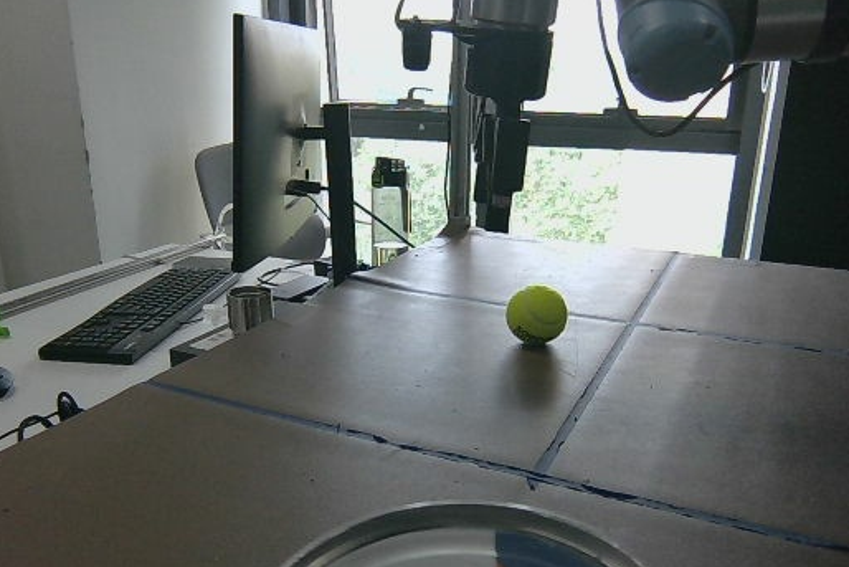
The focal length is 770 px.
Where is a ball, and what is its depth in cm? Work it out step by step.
Position in the image: (537, 314)
Endpoints: (509, 328), (564, 301)
Span in pixels = sqrt((564 - 509)^2 + (328 - 301)^2) = 61 px
Actual span ≈ 6.6 cm
Distance = focal length * actual span / span in pixels = 770 * 6.6 / 61 = 83.3 cm
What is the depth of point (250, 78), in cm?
96.2
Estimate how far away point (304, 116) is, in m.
1.242
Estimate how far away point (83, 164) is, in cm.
220.8
